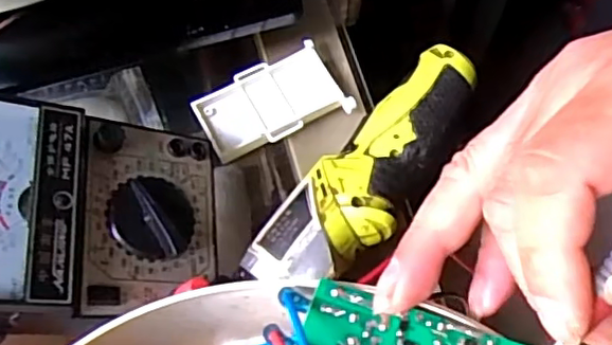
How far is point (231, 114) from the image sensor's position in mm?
423

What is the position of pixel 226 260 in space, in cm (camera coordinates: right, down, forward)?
(-7.1, 7.9, 57.8)

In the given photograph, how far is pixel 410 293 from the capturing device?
0.21 meters

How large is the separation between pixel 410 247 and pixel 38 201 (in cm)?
19.0

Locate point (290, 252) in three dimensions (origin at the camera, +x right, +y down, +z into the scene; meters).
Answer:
(-0.008, 0.042, 0.340)

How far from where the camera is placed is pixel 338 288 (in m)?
0.22

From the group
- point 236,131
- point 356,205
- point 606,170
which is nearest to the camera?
point 606,170

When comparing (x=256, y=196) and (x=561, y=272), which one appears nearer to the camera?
(x=561, y=272)

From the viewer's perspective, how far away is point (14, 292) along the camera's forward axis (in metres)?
0.30

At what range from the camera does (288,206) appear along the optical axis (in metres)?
0.36

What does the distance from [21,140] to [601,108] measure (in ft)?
0.89

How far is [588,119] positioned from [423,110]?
0.20m

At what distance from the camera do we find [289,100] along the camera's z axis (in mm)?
427

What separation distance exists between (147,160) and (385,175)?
0.434 feet

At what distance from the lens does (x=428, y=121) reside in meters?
0.36

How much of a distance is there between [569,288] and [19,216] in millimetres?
251

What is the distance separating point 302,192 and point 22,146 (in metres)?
0.15

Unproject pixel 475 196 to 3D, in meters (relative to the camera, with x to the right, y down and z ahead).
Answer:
(0.055, 0.008, 0.210)

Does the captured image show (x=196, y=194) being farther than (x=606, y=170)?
Yes

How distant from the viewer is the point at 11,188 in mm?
317

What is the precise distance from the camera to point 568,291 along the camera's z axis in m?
0.17

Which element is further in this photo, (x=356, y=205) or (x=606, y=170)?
(x=356, y=205)

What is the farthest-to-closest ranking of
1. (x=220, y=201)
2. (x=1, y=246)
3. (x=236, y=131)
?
(x=220, y=201) > (x=236, y=131) > (x=1, y=246)
